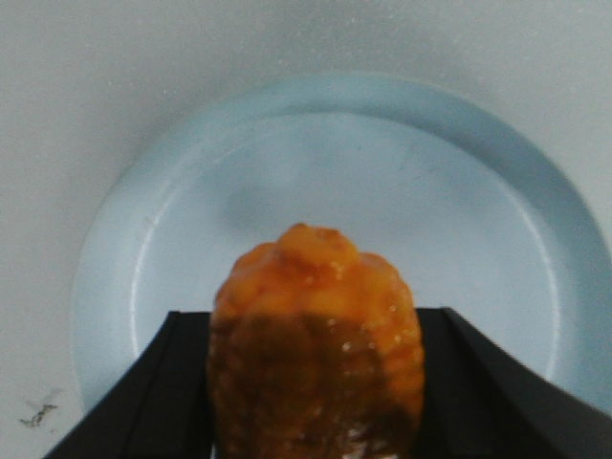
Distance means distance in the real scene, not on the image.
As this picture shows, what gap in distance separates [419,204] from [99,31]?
12.8cm

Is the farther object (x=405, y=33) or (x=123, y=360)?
(x=123, y=360)

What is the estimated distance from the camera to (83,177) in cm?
17.6

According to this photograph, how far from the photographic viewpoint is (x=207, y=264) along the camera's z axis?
17.7 centimetres

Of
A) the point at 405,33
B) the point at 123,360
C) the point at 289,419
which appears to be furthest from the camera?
the point at 123,360

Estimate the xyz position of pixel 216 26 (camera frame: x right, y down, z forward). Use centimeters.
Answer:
(-3.0, -6.6, 16.4)

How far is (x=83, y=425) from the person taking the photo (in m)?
0.076

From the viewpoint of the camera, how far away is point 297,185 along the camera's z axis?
17.0cm

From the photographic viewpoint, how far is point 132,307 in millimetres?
180

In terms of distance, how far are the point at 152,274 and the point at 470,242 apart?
119 millimetres

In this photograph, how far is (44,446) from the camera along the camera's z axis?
0.193m

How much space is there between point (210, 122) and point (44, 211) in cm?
7.2

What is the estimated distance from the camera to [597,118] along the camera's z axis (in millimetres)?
160

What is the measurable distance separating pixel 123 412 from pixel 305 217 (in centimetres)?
10.3

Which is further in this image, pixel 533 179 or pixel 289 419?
pixel 533 179

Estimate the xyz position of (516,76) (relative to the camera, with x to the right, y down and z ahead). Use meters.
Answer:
(0.072, -0.048, 0.160)

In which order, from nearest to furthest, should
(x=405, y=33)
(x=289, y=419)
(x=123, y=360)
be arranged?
(x=289, y=419)
(x=405, y=33)
(x=123, y=360)

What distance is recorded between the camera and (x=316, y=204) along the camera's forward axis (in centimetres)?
17.0

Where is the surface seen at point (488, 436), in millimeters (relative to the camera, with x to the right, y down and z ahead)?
(31, 36, 79)

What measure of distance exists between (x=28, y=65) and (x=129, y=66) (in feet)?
0.121

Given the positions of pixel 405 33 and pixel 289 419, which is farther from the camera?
pixel 405 33

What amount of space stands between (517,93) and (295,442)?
0.442 feet

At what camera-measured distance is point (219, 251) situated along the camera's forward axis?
6.92 inches
